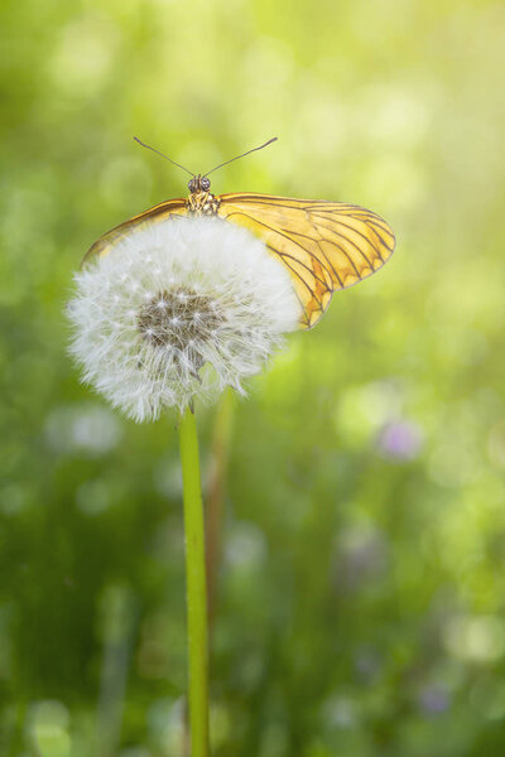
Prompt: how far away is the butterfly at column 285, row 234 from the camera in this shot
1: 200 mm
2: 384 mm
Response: 1

